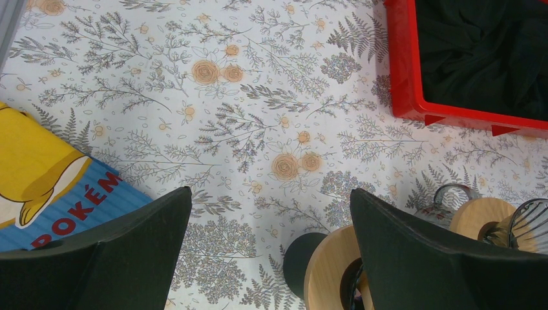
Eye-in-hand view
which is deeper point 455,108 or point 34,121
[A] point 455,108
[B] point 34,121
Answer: [A] point 455,108
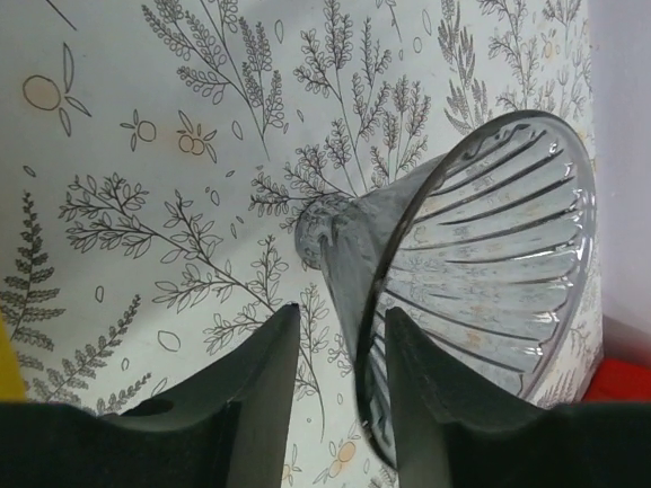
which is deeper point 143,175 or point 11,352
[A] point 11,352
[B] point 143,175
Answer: [B] point 143,175
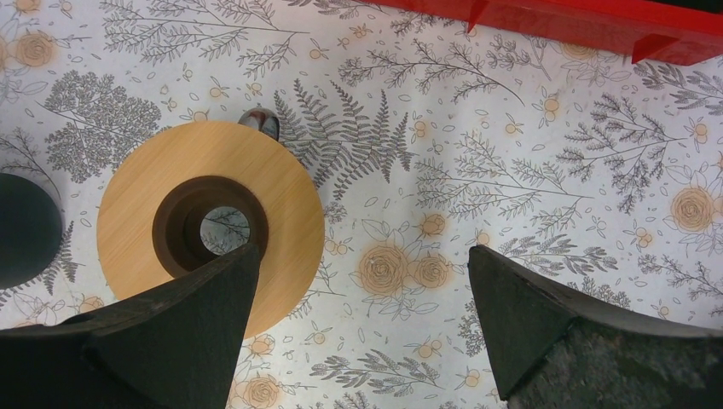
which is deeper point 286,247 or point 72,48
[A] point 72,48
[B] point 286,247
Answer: [A] point 72,48
